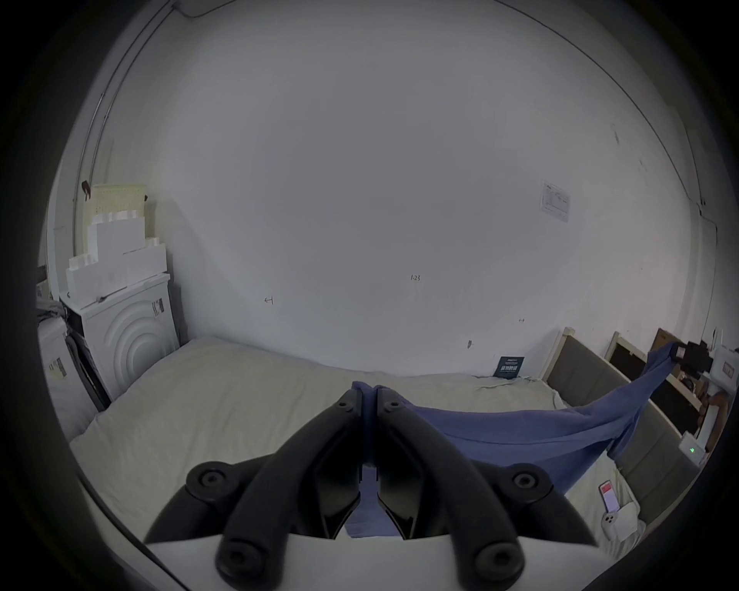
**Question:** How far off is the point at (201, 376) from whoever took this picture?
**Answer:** approximately 685 mm

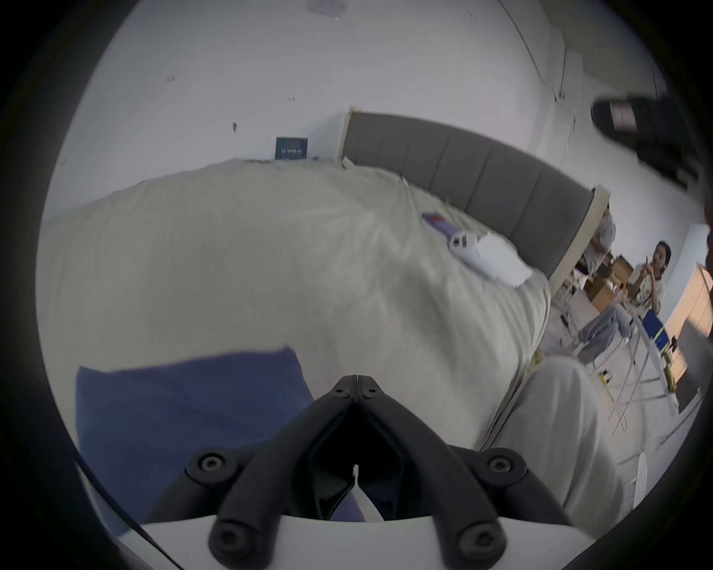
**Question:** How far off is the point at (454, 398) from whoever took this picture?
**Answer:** approximately 198 mm

